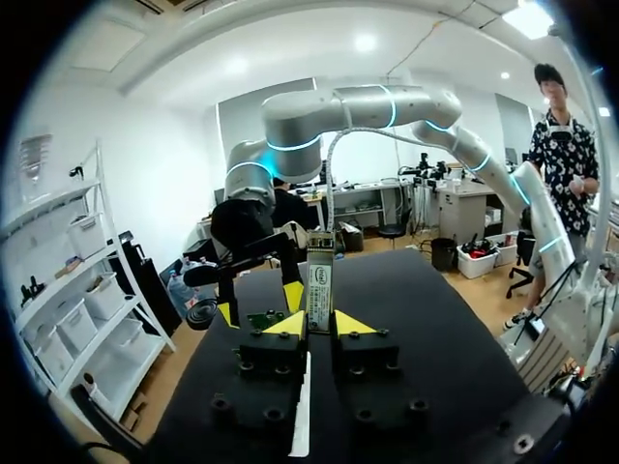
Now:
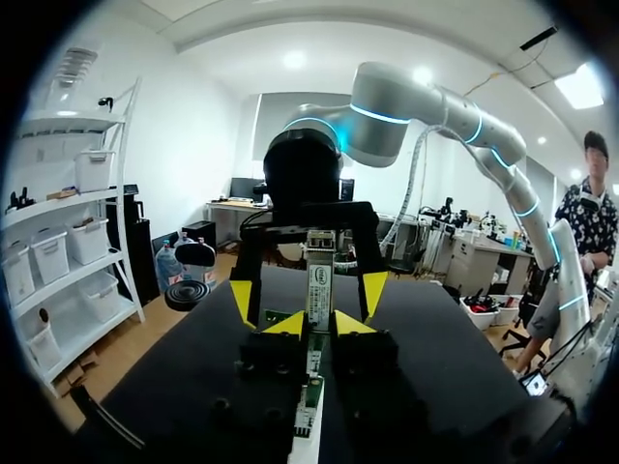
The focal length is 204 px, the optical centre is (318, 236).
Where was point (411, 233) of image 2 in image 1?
[397, 195]
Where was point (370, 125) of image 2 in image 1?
[287, 154]
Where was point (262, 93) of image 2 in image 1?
[218, 102]
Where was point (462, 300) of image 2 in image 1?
[460, 248]
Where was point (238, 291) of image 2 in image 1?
[223, 311]
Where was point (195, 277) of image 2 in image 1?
[208, 295]
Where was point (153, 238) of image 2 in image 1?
[159, 272]
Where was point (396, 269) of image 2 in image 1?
[388, 234]
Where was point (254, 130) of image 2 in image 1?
[222, 142]
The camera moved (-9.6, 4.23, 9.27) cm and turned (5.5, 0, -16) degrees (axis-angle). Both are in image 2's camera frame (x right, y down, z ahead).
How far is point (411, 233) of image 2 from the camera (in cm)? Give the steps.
Same point in image 1: (397, 195)
Lens distortion: too large to triangulate
Depth ≈ 264.3 cm
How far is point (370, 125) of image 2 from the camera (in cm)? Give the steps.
Same point in image 1: (287, 154)
Lens distortion: too large to triangulate
Depth ≈ 25.7 cm
